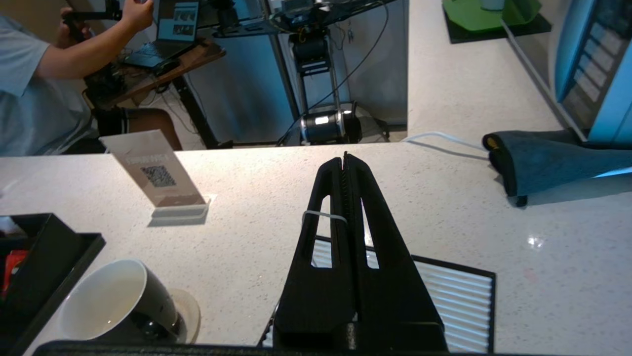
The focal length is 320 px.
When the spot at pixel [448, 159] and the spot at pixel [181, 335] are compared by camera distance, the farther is the spot at pixel [448, 159].
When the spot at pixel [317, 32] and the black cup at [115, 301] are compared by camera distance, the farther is the spot at pixel [317, 32].
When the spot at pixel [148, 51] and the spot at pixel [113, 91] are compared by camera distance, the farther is the spot at pixel [148, 51].
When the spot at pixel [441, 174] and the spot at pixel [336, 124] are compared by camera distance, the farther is the spot at pixel [336, 124].
